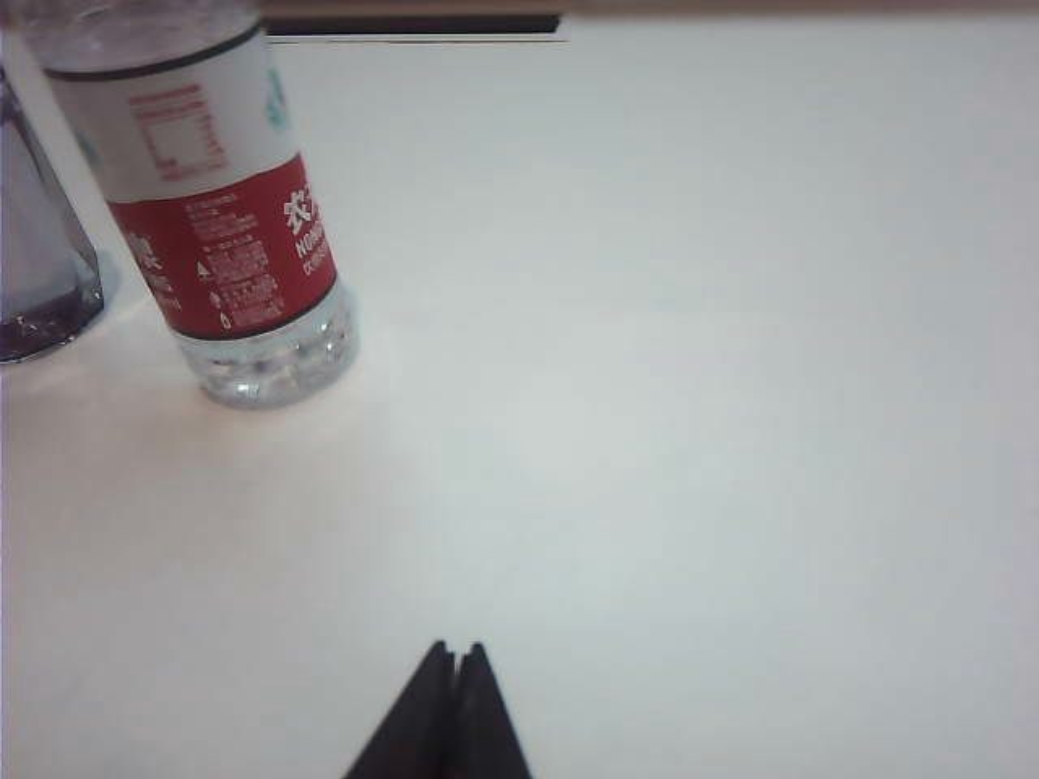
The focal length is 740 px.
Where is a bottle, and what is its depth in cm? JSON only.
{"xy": [168, 88], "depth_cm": 20.2}
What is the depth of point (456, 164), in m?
0.42
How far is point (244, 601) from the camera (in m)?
0.22
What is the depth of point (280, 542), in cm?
23.7
